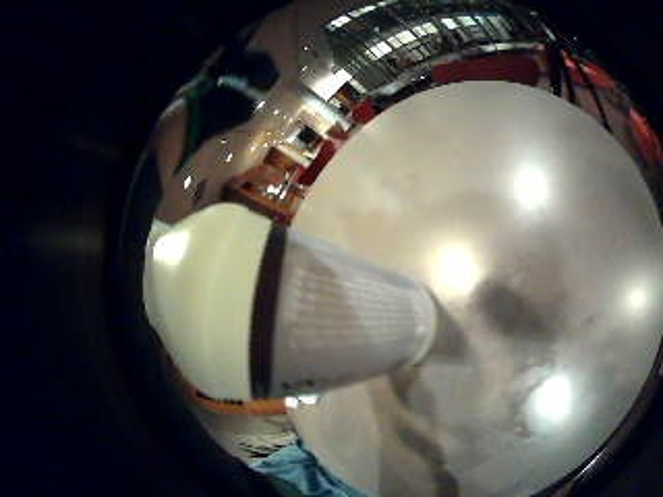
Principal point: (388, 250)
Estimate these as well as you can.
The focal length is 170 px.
Which object lies further away from the lens, the surface at (460, 259) or the surface at (415, 201)?
Options: the surface at (415, 201) | the surface at (460, 259)
the surface at (415, 201)
I'm wondering how far the surface at (521, 235) is from the surface at (496, 249).
0.9 inches
How far off is the surface at (512, 230) from whoever took this picture?
Options: 19.9 inches | 4.3 inches | 9.3 inches | 2.0 inches
4.3 inches
I want the one farther from the camera, the surface at (419, 274) or the surface at (527, 214).
Options: the surface at (527, 214) | the surface at (419, 274)
the surface at (419, 274)
What's the as-the-crow-flies distance from the surface at (460, 259) to the surface at (527, 214)?
Options: 5.9 inches | 2.7 inches | 1.3 inches | 12.8 inches
2.7 inches
distance camera the surface at (521, 235)
Options: 4.1 inches | 2.1 inches
4.1 inches
Please estimate how far the surface at (415, 201) lies from the surface at (512, 230).
Options: 8.7 inches | 4.3 inches
4.3 inches
